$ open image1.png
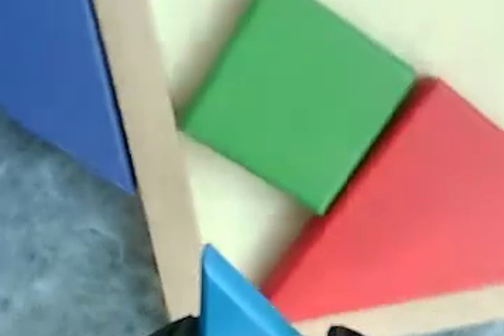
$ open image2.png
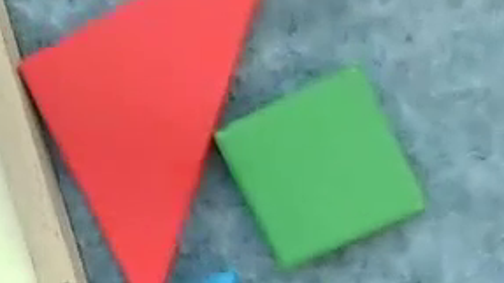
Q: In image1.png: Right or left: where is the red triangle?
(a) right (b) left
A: a
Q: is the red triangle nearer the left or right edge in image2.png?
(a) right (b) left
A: b
